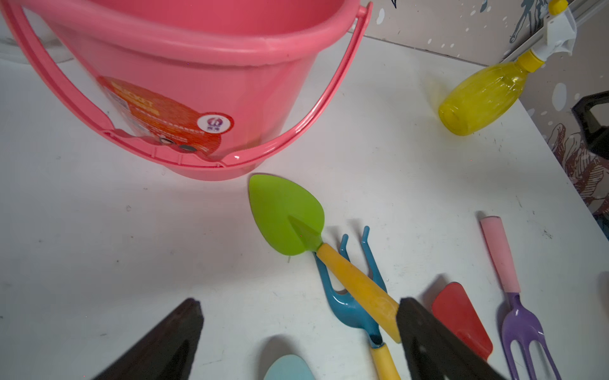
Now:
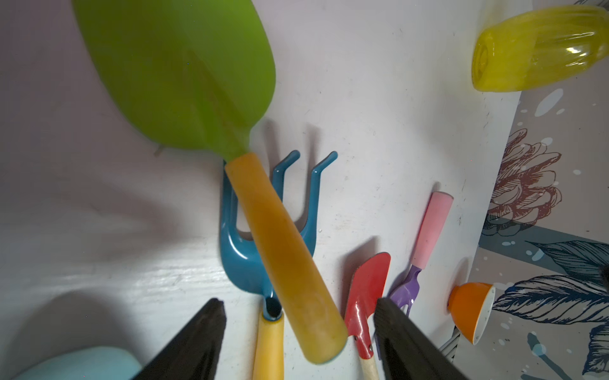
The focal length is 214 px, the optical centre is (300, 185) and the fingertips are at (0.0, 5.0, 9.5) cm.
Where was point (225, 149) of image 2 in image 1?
[313, 247]
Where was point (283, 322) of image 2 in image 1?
[385, 347]
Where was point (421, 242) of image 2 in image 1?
[499, 267]
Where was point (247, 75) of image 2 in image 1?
[312, 212]
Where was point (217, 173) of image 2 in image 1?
[313, 259]
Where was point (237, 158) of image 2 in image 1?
[319, 248]
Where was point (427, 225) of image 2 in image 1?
[494, 249]
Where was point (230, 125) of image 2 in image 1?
[311, 235]
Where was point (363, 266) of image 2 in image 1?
[438, 298]
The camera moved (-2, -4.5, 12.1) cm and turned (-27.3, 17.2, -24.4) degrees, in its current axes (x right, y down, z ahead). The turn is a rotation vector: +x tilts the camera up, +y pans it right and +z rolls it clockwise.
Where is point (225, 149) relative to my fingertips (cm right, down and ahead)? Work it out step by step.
Same point in image 1: (313, 247)
Lens distortion: small, but non-square pixels can throw off triangulation
Depth by eye ≈ 10.7 cm
Right of the camera = (x - centre x) · depth / focal length = (225 - 300) · 10.7 / 214 = -3.8 cm
Down from the camera = (y - centre y) · depth / focal length = (149 - 185) · 10.7 / 214 = -1.8 cm
Offset = (right, down, depth) - fingertips = (-3.8, -1.8, 10.7) - (0.0, 5.0, 9.5) = (-3.8, -6.8, 1.2) cm
Between the fingers? no
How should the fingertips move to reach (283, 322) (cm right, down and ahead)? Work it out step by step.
Same point in image 1: (385, 347)
Lens distortion: small
Corrected for the turn = (385, 347) rotated by (27.3, -17.2, 24.4) degrees = (270, 225)
Parallax in y = 225 - 322 = -97 px
Pixels from centre = 225 - 185 = 40 px
Depth = (focal length · move down - pixels from centre · move ahead) / parallax = (214 · (-4.5) - 40 · 12.1) / (-97) = (-963 - 484) / (-97) = -1447 / (-97) = 14.9 cm
Right of the camera ≈ -1.2 cm
Down from the camera ≈ 8.9 cm
Offset = (right, down, depth) - fingertips = (-1.2, 8.9, 14.9) - (0.0, 5.0, 9.5) = (-1.2, 3.9, 5.4) cm
Between the fingers? no
